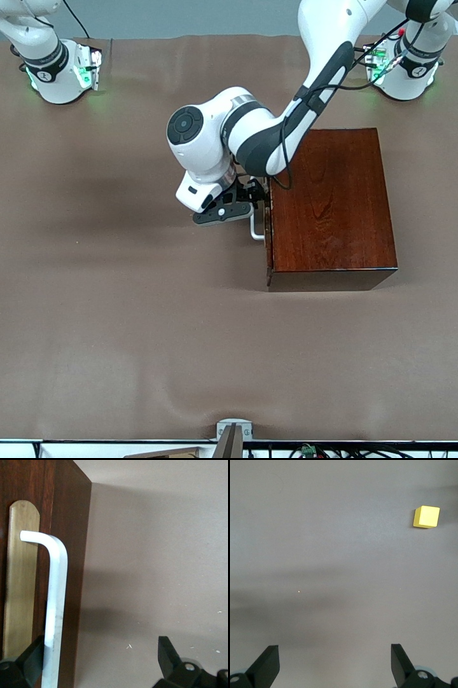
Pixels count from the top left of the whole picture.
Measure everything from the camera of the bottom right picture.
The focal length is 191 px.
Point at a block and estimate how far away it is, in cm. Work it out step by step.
Location: (426, 516)
Edge pixels: (414, 515), (438, 518)
Size in the image = √((438 − 414)² + (518 − 515)²) = 24 px
True size ≈ 6.4 cm
Distance from the camera = focal length × true size ÷ size in the image = 191 × 6.4 ÷ 24 = 50.9 cm
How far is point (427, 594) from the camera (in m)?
0.590
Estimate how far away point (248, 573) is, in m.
0.586
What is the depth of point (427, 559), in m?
0.571
